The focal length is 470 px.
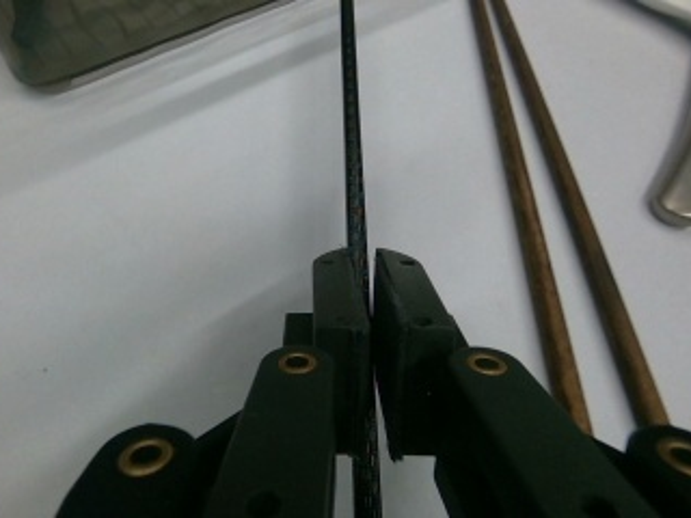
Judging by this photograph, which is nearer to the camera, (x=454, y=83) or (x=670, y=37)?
(x=454, y=83)

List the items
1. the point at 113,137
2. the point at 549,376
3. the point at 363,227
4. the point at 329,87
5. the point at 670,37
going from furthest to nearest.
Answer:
the point at 670,37 → the point at 329,87 → the point at 113,137 → the point at 549,376 → the point at 363,227

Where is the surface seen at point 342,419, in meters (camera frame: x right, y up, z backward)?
(-0.001, -0.027, -0.079)

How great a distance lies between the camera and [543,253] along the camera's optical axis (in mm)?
143

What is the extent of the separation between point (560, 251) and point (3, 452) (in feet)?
0.526

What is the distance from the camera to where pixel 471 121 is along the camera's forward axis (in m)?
0.171

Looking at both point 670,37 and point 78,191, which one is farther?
point 670,37

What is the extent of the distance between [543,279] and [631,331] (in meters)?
0.028

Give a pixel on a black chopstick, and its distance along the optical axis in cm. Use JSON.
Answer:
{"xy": [353, 139], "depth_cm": 12.6}

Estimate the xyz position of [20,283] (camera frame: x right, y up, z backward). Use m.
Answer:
(-0.089, -0.007, -0.123)

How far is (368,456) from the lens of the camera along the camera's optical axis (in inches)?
3.30

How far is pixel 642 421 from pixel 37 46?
204 millimetres

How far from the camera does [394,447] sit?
0.082 m

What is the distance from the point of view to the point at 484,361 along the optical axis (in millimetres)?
74

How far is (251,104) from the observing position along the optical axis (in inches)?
6.42

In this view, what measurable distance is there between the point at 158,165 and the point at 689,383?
0.551 ft

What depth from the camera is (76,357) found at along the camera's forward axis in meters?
0.116

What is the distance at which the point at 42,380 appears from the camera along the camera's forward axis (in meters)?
0.113
